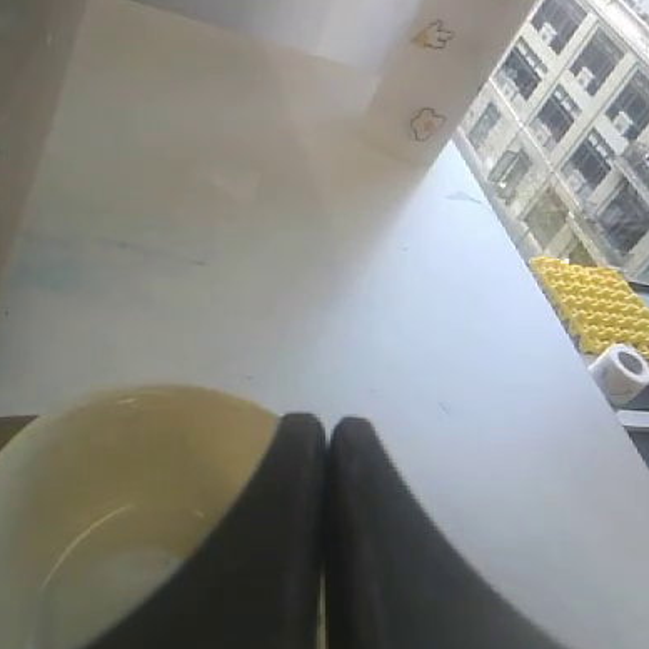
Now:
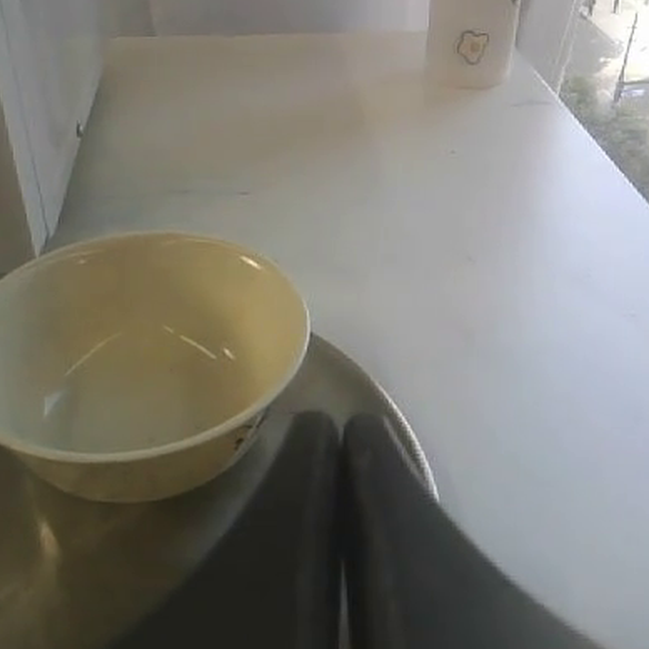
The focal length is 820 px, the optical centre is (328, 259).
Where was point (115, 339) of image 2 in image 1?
[121, 515]
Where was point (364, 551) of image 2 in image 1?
on the gripper
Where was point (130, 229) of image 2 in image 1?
[76, 304]
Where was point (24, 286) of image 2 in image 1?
[35, 457]
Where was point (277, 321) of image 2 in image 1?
hidden
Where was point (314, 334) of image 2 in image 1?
hidden
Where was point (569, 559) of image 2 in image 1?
out of view
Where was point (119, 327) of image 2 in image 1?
[127, 499]
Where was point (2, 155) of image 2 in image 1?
[2, 245]
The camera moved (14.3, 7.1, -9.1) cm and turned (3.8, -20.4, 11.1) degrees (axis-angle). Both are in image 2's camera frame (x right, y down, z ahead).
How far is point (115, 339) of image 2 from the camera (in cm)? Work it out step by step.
Match in image 1: (121, 515)
Lens distortion: small
Without the rotation = (121, 515) rotated by (-3.8, 20.4, -11.1) degrees = (473, 579)
Disparity in x = 473 - 115 = 358 px
Pixels from centre = 473 - 328 = 145 px
Depth = (focal length * move right - pixels from centre * move ahead) / disparity = (820 * 14.3 - 145 * (-9.1)) / 358 = (11726 - (-1319.5)) / 358 = 13045.5 / 358 = 36.4 cm
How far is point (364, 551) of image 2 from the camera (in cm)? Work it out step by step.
Match in image 1: it moves with the camera, so can't triangulate
Depth: about 8.2 cm
